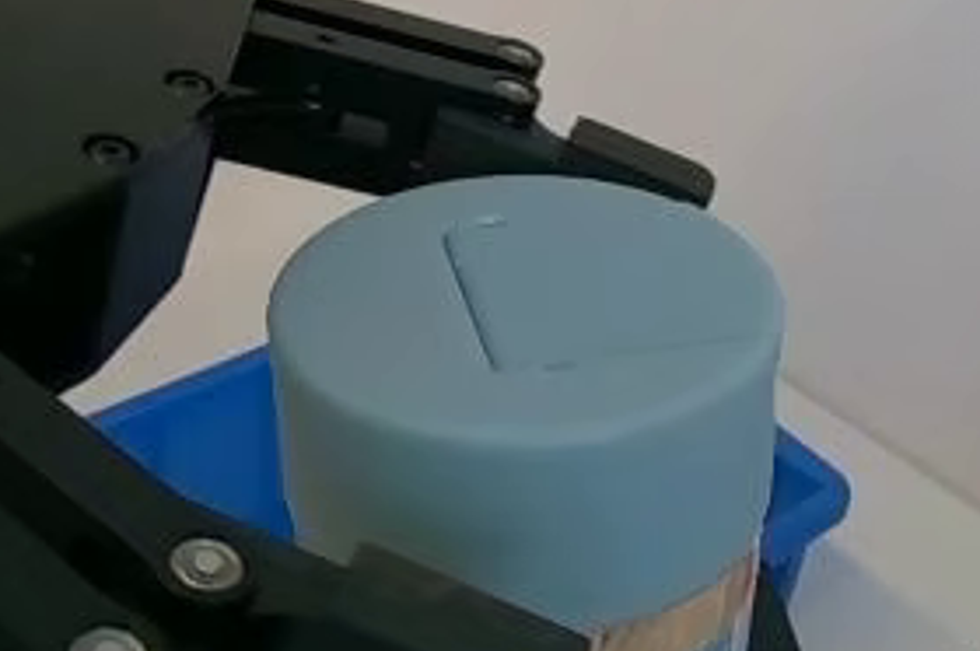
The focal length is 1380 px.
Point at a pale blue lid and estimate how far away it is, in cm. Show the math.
Position in the image: (530, 365)
Edge pixels: (274, 370), (775, 426)
Size in the image = sqrt((775 - 274)^2 + (426 - 370)^2) = 504 px
Physical size ≈ 4.4 cm
Distance = focal length * physical size / size in the image = 1380 * 4.4 / 504 = 12.0 cm
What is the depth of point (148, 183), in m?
0.127
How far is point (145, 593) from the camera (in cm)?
9.3
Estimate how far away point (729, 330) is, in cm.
11.9
